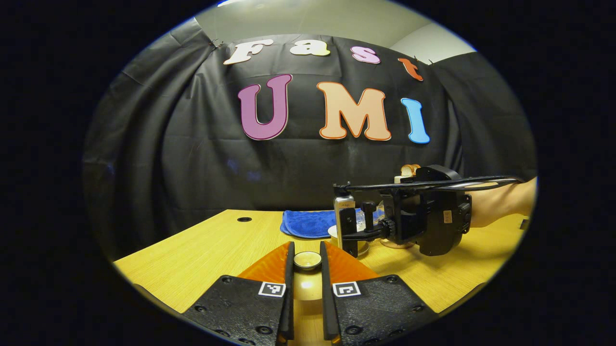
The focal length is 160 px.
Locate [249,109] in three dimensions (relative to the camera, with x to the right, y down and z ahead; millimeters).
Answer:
(-255, -310, 552)

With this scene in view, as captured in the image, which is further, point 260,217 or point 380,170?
point 380,170

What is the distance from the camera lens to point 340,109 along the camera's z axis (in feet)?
1.88

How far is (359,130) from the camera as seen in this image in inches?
23.23

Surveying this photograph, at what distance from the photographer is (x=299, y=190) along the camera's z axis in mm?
620

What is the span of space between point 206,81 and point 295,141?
2.011 feet

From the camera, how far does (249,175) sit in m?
0.60

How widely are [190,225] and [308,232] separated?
0.56m

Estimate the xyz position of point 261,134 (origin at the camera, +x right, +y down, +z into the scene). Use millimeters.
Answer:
(-195, -186, 569)

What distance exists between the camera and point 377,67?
0.58 metres

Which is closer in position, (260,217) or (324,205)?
(260,217)

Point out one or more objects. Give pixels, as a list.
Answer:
- teacup lid [306, 260]

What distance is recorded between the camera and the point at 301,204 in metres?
0.63

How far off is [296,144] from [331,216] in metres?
0.33

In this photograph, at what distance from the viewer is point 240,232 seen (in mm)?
365

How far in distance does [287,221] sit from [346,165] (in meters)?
0.34

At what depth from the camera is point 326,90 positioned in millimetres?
560

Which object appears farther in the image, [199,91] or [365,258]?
[199,91]
